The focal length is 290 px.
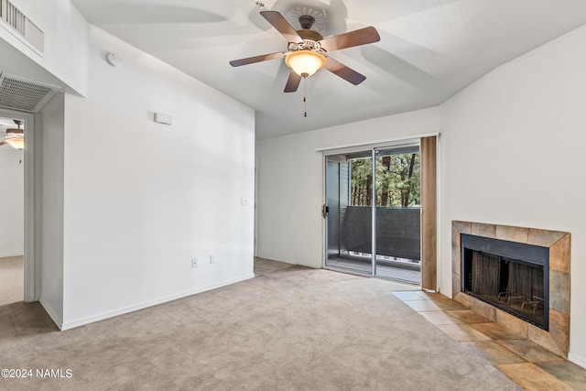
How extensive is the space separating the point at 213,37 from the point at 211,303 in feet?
9.19

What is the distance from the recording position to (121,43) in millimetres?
2910

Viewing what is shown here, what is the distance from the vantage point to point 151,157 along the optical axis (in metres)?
3.22

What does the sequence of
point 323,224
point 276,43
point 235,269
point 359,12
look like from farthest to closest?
point 323,224 > point 235,269 > point 276,43 > point 359,12

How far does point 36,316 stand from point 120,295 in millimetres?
851

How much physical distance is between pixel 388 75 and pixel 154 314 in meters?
3.57

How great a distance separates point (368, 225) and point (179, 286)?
9.99 feet

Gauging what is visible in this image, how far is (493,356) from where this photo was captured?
7.43 ft

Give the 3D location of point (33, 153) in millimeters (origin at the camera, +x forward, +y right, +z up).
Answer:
(3322, -2968, 482)

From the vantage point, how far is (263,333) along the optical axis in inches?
103

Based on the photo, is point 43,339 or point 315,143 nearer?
point 43,339

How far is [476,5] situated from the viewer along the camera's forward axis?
6.71 ft

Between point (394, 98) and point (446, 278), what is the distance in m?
2.48

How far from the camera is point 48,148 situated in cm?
307

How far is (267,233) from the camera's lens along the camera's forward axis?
617cm

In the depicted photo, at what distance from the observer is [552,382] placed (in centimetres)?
195

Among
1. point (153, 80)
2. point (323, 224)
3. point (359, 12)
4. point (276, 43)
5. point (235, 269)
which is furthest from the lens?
point (323, 224)

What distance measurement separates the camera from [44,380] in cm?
191

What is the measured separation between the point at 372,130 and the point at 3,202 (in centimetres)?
749

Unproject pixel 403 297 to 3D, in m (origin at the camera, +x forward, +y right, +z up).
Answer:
(3.71, 1.41, -1.30)

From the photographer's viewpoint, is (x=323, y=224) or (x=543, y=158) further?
(x=323, y=224)

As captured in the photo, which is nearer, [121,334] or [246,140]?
[121,334]

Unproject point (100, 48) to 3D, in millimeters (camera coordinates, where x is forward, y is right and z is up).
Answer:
(2773, -1839, 1398)
